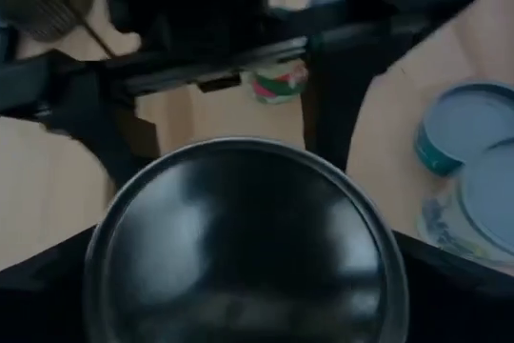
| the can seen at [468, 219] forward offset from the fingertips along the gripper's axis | 40 mm |
